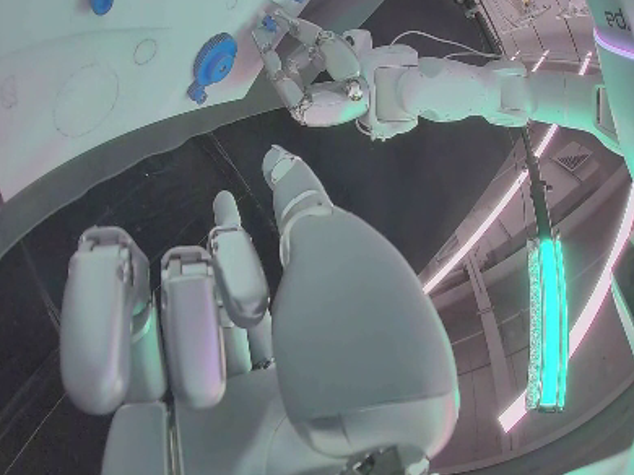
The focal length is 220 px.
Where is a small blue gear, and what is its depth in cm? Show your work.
Pixel: (215, 57)
Endpoints: (194, 100), (227, 34)
Size in the image = √((227 - 194)² + (100 - 34)²) = 74 px
Actual size ≈ 7.7 cm
Distance from the camera = focal length × actual size / size in the image = 220 × 7.7 / 74 = 22.9 cm
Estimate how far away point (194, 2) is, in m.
0.144
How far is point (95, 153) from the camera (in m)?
0.176
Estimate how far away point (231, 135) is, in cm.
98.0
